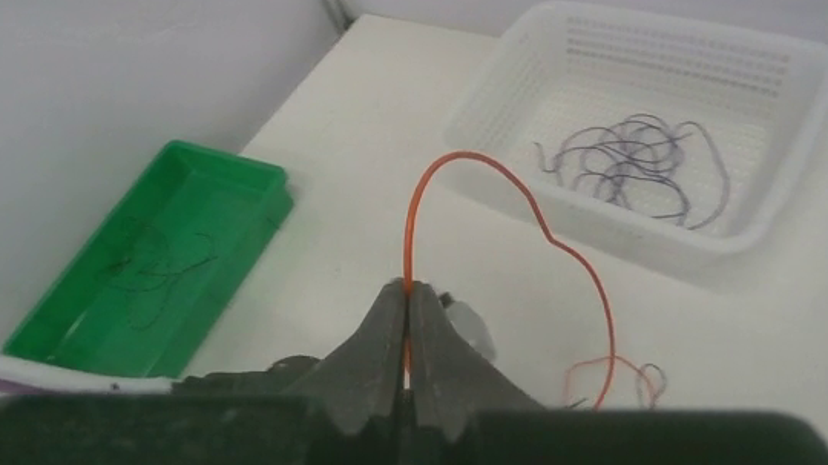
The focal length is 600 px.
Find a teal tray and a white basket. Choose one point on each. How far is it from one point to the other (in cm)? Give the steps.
Teal tray: pixel (134, 306), depth ≈ 81.7 cm
White basket: pixel (572, 68), depth ≈ 77.6 cm
Difference in the image plane ≈ 66.9 cm
Depth difference = 81.7 - 77.6 = 4.1 cm
Total distance = √(difference in the image plane² + depth difference²) = √(66.9² + 4.1²) = 67.0 cm
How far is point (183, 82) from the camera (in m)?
0.888
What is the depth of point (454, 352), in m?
0.098
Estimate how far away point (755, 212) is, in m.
0.569
